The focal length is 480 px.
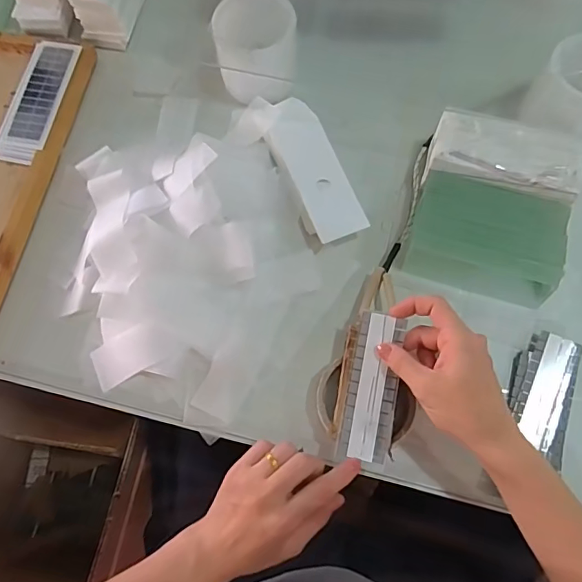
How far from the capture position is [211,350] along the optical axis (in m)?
0.453

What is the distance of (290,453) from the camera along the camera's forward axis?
0.395m

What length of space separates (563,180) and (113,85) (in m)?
0.513

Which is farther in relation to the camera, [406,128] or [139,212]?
[406,128]

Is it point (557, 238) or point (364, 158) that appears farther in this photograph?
point (364, 158)

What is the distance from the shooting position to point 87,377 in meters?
0.465

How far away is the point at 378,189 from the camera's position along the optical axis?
1.721 ft

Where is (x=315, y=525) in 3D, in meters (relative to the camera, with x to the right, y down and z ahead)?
(0.020, 0.194, 0.399)

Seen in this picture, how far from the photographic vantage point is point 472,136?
0.469 meters

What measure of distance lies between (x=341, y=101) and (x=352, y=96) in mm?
15

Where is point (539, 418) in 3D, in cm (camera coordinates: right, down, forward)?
(22.9, 11.7, 44.0)

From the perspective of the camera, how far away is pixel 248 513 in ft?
1.223

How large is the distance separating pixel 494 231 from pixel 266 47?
0.300 m

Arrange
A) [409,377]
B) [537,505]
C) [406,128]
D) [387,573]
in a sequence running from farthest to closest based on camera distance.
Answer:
[406,128]
[387,573]
[409,377]
[537,505]

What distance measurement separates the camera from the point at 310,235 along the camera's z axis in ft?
1.631

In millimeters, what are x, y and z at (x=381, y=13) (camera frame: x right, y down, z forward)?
(114, -352, 595)

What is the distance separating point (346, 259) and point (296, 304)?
0.073 m

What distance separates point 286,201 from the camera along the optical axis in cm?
49.4

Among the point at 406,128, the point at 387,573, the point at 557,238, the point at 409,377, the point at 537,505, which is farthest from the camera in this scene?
the point at 406,128

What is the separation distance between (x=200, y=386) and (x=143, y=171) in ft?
0.773

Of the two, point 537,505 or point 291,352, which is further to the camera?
point 291,352

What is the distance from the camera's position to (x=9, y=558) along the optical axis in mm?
859

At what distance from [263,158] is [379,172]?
131 mm
